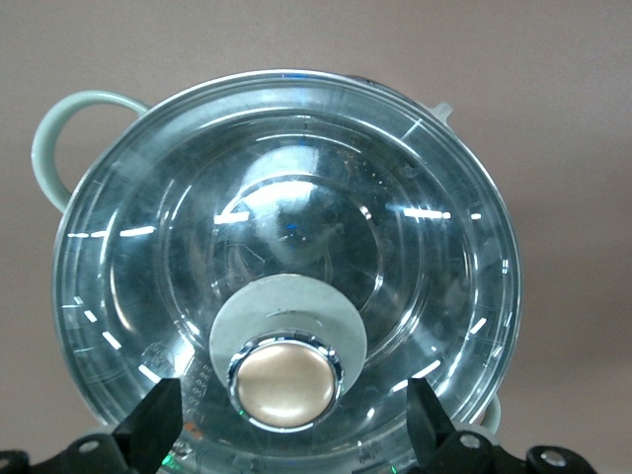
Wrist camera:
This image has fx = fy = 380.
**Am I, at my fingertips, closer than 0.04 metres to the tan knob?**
yes

